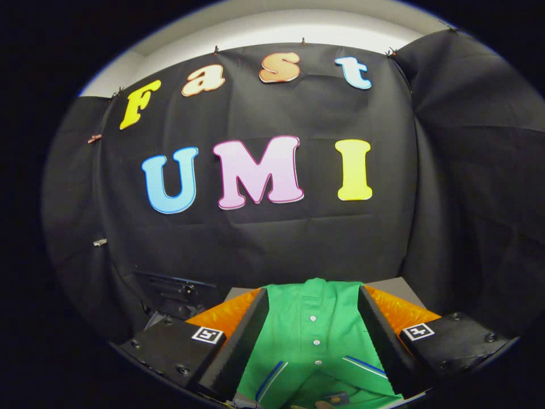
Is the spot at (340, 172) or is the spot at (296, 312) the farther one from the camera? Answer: the spot at (340, 172)
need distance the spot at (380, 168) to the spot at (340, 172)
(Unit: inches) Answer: approximately 7.6 inches
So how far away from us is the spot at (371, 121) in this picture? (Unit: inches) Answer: approximately 27.2 inches
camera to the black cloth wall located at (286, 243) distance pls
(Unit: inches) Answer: approximately 31.0 inches
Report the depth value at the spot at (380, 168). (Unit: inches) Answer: approximately 28.1 inches
